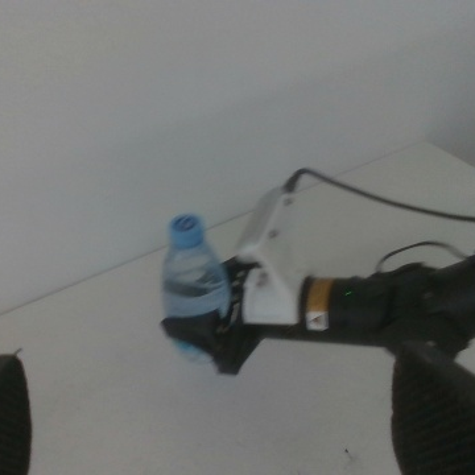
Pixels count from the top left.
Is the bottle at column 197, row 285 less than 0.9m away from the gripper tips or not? yes
